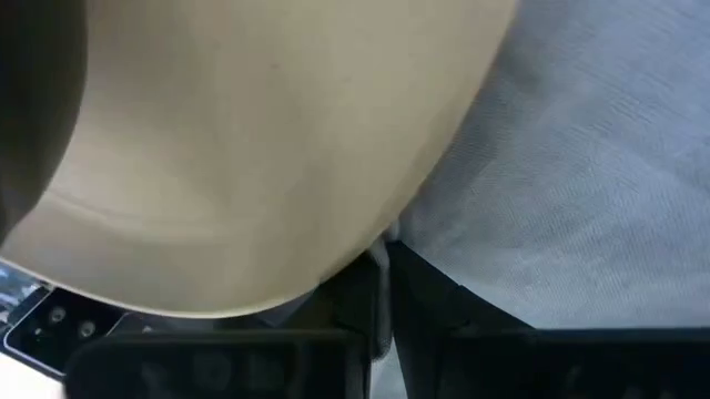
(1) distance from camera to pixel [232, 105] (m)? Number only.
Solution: 0.099
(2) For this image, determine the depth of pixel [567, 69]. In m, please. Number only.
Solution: 0.072
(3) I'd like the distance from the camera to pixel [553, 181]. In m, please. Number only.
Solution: 0.088
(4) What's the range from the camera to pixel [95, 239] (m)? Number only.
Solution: 0.137
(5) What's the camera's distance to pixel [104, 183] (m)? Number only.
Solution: 0.129
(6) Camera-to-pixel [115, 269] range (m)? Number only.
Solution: 0.134
